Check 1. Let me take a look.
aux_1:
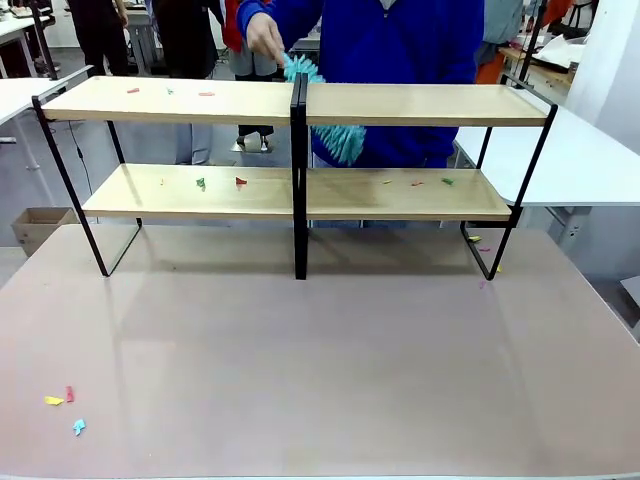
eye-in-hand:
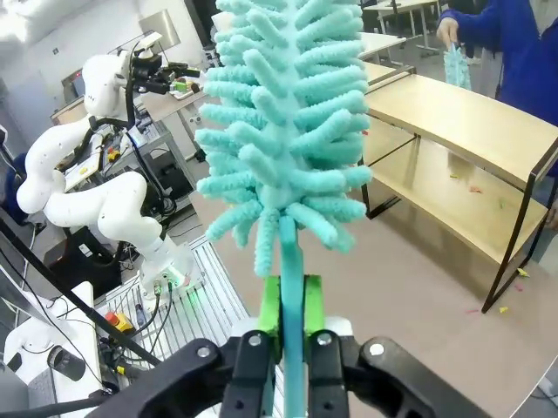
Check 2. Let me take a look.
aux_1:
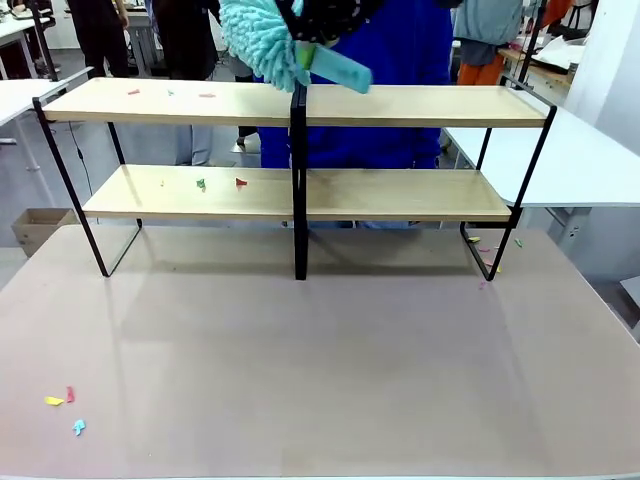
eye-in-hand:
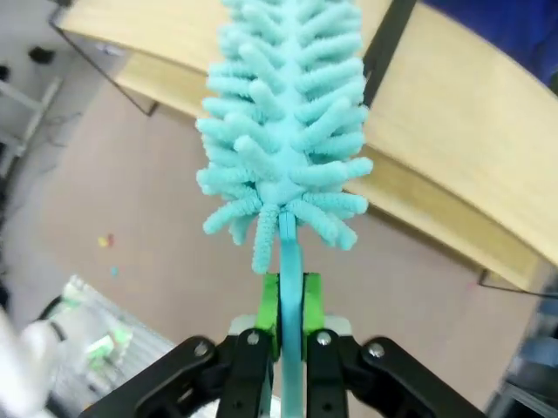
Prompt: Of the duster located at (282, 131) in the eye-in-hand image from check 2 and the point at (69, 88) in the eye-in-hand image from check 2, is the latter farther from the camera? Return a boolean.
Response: true

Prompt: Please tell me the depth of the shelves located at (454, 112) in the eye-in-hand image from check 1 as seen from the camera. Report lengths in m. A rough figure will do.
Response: 0.48 m

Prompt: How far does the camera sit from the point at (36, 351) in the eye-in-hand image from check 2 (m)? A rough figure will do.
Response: 0.46 m

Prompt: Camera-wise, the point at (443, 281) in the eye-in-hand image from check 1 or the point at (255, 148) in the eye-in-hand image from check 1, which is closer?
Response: the point at (255, 148) in the eye-in-hand image from check 1

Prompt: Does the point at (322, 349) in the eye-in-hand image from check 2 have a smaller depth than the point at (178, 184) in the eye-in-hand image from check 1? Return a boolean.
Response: true

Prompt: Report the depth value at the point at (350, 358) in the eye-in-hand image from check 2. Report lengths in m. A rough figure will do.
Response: 0.10 m

